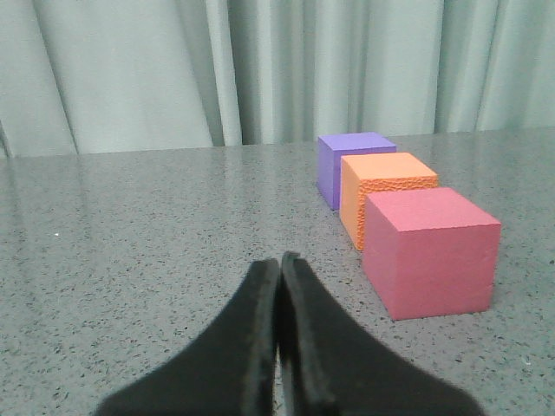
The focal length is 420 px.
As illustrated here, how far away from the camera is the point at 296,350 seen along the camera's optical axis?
0.271 feet

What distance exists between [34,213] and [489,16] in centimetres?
64.8

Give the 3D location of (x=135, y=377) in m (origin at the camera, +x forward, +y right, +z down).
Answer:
(0.216, -0.072, 0.095)

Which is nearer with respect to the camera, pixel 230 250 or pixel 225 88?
pixel 230 250

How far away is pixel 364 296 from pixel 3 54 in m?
0.569

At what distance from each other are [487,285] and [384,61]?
47.0 centimetres

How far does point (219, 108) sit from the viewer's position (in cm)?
64.7

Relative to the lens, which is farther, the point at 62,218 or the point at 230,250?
the point at 62,218

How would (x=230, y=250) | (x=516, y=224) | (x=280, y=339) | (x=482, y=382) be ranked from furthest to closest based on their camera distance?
(x=516, y=224)
(x=230, y=250)
(x=482, y=382)
(x=280, y=339)

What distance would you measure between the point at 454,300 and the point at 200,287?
0.528 ft

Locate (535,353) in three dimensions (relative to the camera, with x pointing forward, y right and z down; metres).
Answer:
(0.223, 0.134, 0.086)

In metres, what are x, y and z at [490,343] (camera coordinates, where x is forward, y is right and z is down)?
(0.231, 0.114, 0.083)

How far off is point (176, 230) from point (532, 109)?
2.097 ft

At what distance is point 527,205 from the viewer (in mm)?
400

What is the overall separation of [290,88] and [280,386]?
0.513 m

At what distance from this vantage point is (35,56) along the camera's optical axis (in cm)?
57.6

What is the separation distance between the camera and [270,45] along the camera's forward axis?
0.609 metres

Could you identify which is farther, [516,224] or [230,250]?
[516,224]

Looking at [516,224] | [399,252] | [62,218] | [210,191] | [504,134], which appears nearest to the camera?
[399,252]

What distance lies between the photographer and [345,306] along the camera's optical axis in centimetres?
26.6

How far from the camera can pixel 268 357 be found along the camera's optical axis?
0.081m

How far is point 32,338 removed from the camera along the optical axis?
24.8 cm

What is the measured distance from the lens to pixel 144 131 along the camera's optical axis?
634 millimetres
